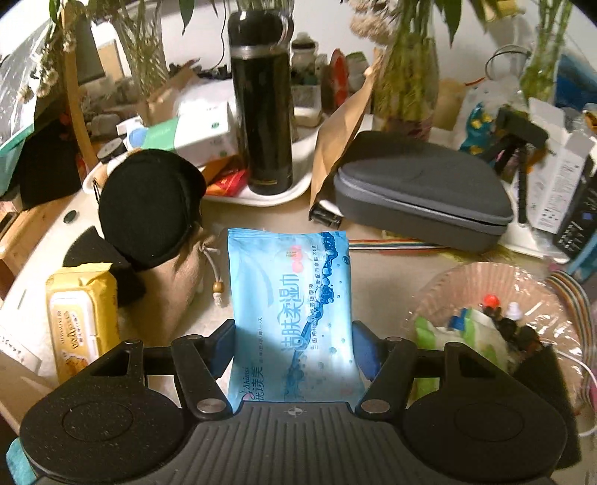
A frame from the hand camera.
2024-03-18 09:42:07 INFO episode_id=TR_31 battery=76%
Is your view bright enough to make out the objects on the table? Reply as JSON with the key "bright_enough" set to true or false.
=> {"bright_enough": true}
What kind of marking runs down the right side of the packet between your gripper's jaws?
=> A darker blue wavy band
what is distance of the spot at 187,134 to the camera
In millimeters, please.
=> about 329 mm
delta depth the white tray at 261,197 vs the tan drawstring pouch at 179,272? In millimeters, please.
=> about 111 mm
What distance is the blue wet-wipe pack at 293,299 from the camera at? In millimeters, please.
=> about 136 mm
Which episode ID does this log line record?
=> The log line records the episode ID TR_31.
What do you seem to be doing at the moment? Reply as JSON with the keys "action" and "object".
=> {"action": "gripping or reaching for", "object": "light blue packet"}
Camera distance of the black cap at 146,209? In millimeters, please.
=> about 252 mm
